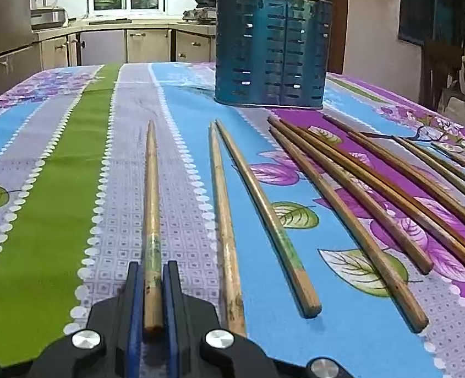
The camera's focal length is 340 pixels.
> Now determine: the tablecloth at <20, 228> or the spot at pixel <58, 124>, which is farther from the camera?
The spot at pixel <58, 124>
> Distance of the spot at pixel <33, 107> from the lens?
~14.2 inches
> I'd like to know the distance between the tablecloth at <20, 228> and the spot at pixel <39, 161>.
~3.5 inches
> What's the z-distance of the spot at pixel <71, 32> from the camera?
~80.7 inches
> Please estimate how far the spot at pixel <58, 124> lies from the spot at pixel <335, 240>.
~10.9 inches
